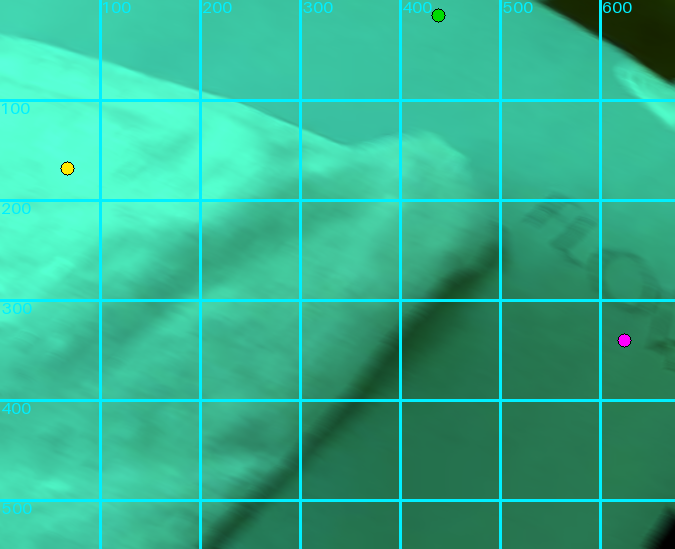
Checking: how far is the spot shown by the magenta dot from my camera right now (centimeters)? 28.0
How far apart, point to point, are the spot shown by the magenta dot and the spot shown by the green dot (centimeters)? 20.0
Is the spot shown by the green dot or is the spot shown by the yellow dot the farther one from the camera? spot shown by the green dot
